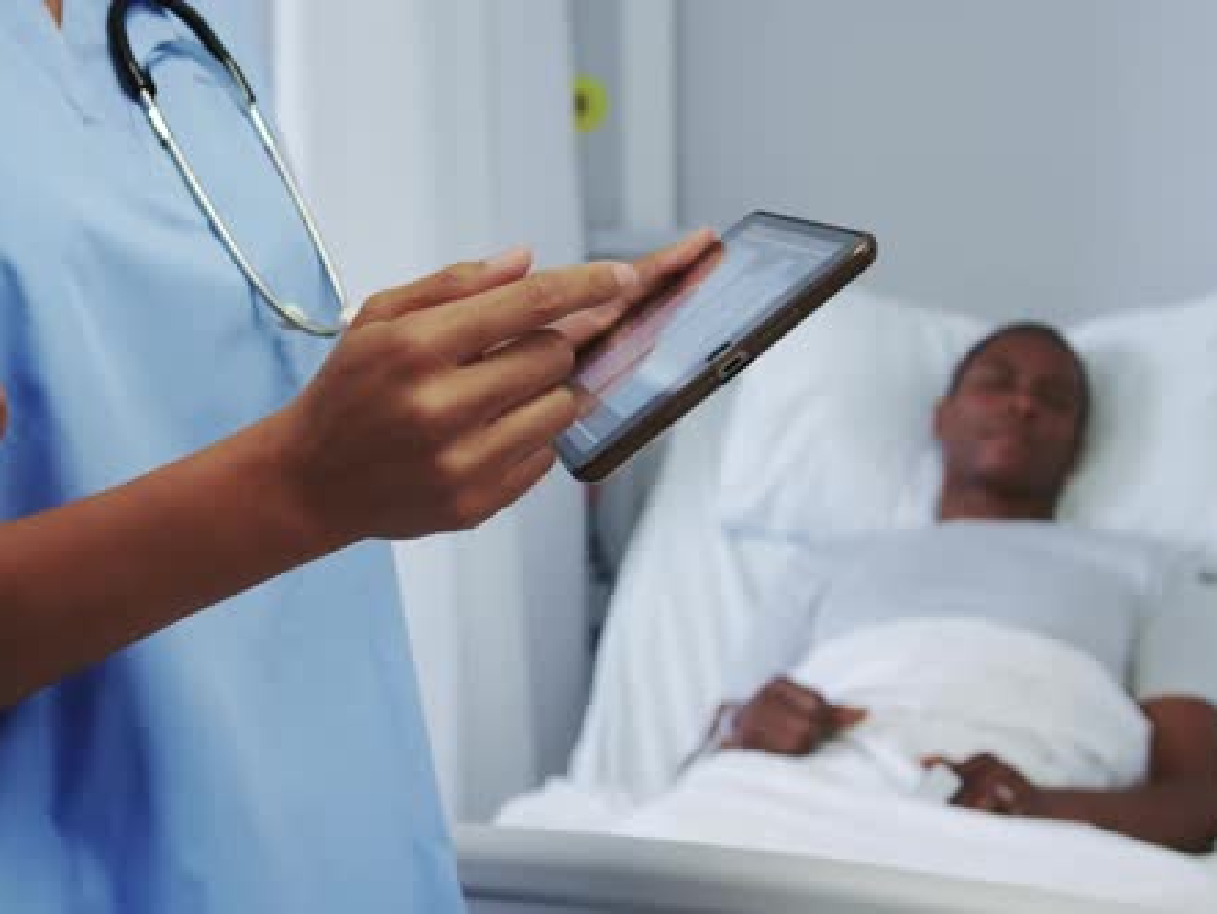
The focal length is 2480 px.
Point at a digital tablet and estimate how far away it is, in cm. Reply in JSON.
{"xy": [703, 331], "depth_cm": 108.2}
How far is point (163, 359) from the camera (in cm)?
111.0
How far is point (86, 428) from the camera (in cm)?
106.0
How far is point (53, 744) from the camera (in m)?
1.08
